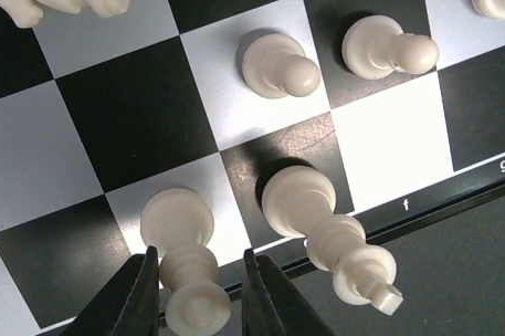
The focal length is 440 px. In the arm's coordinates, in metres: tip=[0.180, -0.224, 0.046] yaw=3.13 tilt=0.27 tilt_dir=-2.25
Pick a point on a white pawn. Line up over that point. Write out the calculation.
White pawn: at (177, 218)
Where the gripper would land: (202, 276)
Offset right in the image: about -0.004 m
Offset up in the image: about 0.008 m
Image right, in the arm's axes = (cos(yaw), sin(yaw)) = (cos(3.13), sin(3.13)) = (-1.000, 0.012)
Image up, in the arm's axes = (-sin(yaw), cos(yaw)) = (-0.012, -1.000)
Move = offset right * image right + offset up * image up = -0.004 * (-1.000, 0.012) + 0.008 * (-0.012, -1.000) = (0.004, -0.008) m
New position = tip + move = (0.180, -0.224) + (0.004, -0.008) = (0.184, -0.232) m
Length of the move = sqrt(0.004^2 + (-0.008)^2) = 0.009 m
Lined up before moving (within 0.02 m)? 0.009 < 0.02, so yes
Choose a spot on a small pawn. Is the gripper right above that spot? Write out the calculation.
Small pawn: at (378, 49)
Where the gripper would land: (202, 276)
Offset right in the image: about 0.043 m
Offset up in the image: about 0.049 m
Image right, in the arm's axes = (cos(yaw), sin(yaw)) = (cos(3.13), sin(3.13)) = (-1.000, 0.012)
Image up, in the arm's axes = (-sin(yaw), cos(yaw)) = (-0.012, -1.000)
Move = offset right * image right + offset up * image up = 0.043 * (-1.000, 0.012) + 0.049 * (-0.012, -1.000) = (-0.044, -0.048) m
New position = tip + move = (0.180, -0.224) + (-0.044, -0.048) = (0.136, -0.272) m
Length of the move = sqrt((-0.044)^2 + (-0.048)^2) = 0.065 m
Lined up (within 0.02 m)? 0.065 >= 0.02, so no
